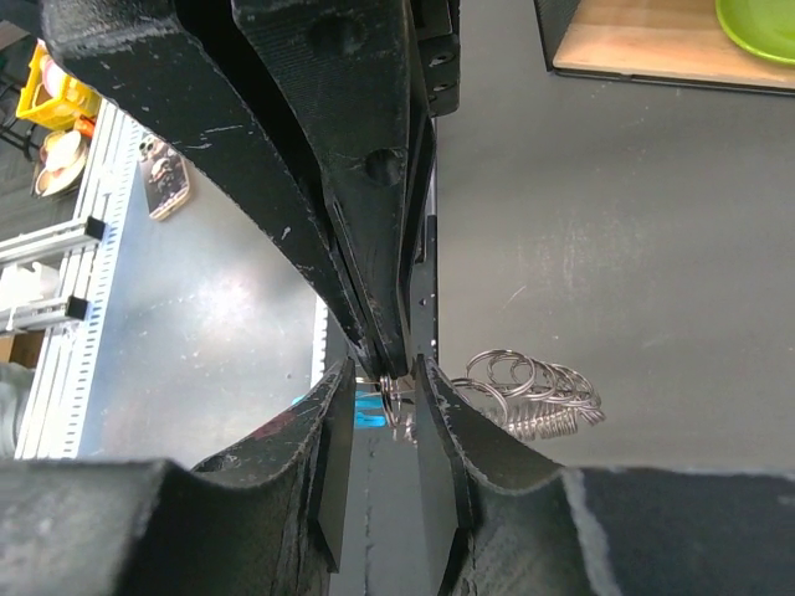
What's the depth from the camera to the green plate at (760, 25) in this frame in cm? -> Approximately 36.9 cm.
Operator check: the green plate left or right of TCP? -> Right.
